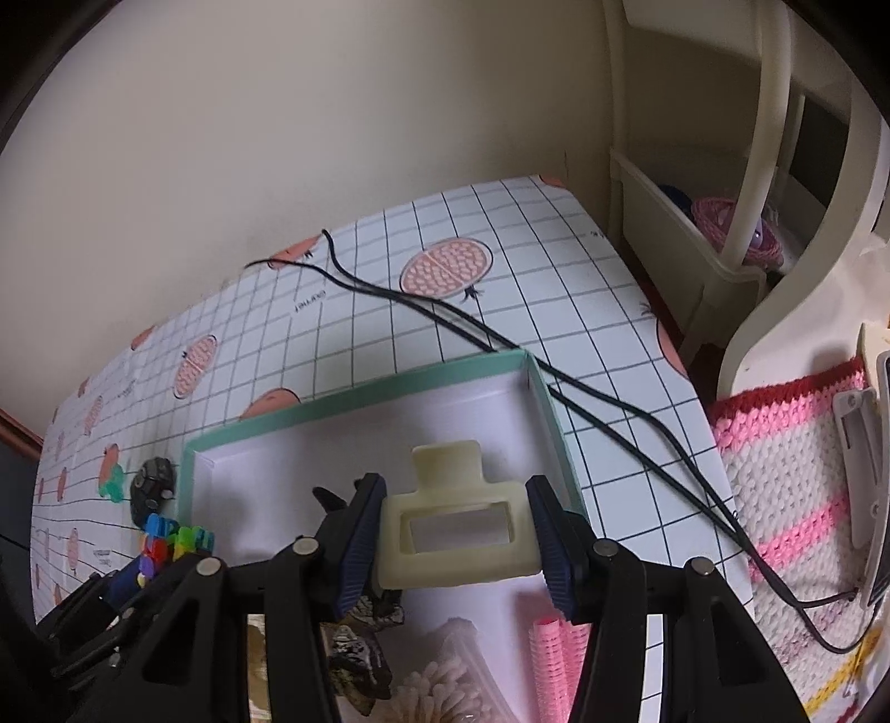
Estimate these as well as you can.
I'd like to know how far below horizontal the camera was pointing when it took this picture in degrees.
55°
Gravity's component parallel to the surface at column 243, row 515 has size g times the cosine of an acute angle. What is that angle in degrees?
89°
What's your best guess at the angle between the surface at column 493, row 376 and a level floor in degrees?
81°
